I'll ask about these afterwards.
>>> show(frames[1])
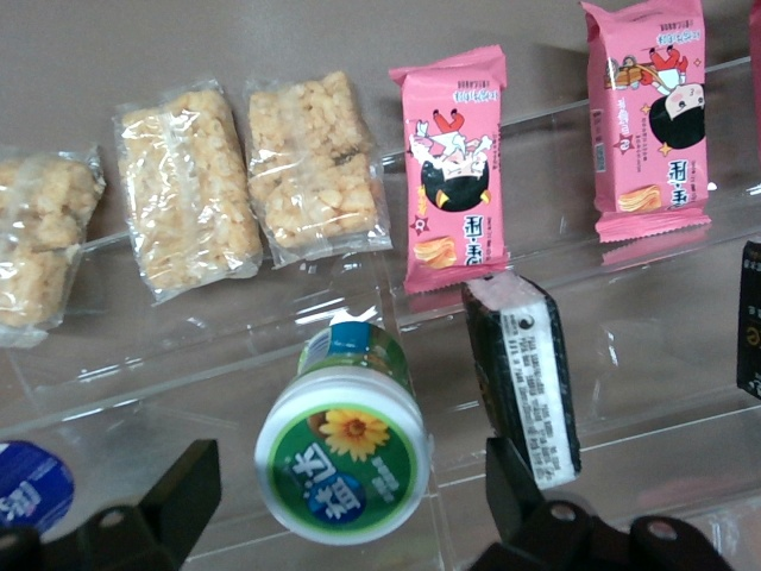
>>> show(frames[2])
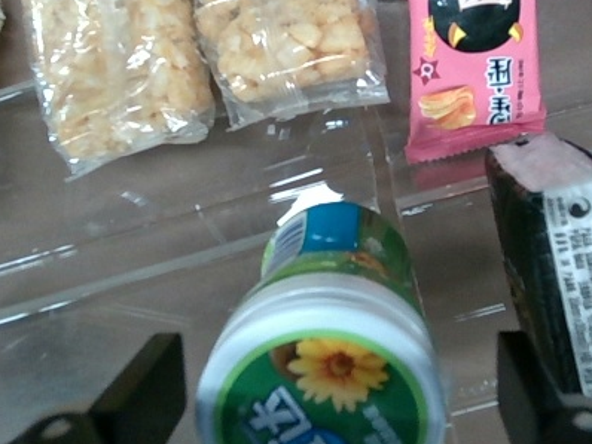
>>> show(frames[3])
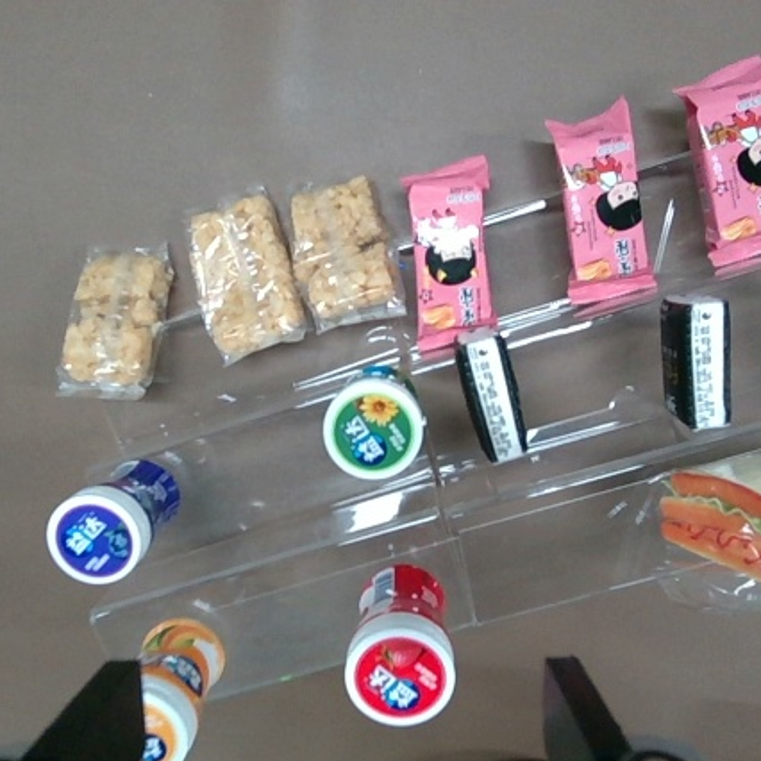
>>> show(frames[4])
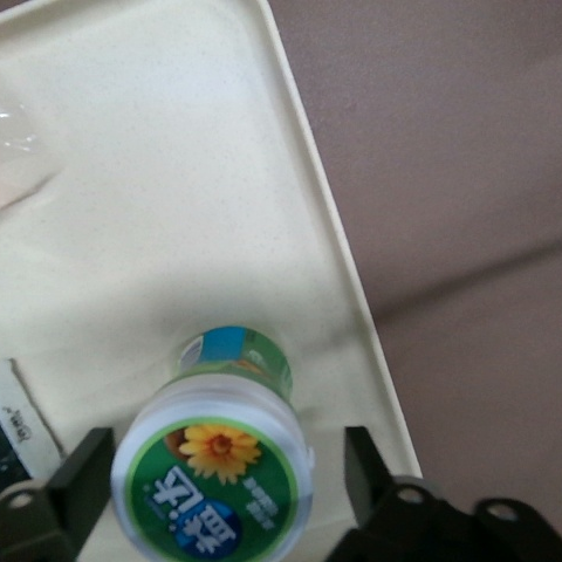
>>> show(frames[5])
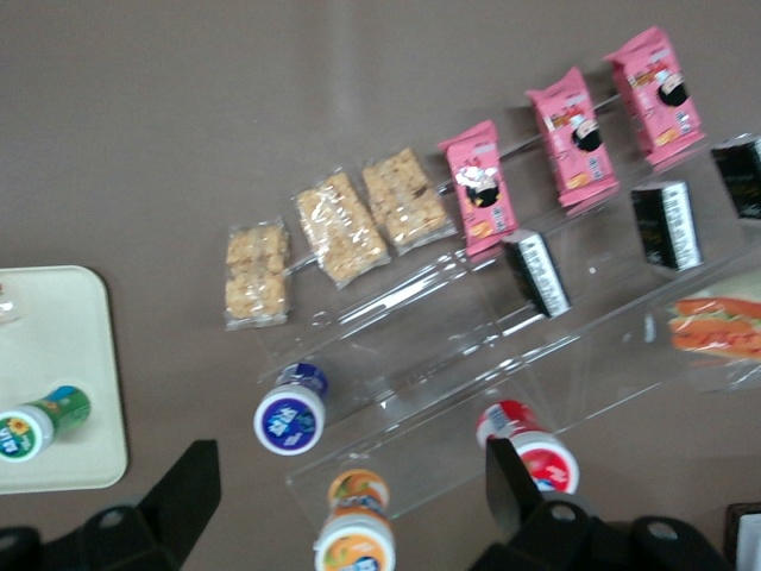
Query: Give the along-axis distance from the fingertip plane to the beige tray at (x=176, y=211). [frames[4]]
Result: 1.7 inches.
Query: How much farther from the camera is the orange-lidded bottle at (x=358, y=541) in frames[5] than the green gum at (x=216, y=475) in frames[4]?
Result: 8.0 inches.
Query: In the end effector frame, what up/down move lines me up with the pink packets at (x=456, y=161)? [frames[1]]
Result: 4.1 inches up.
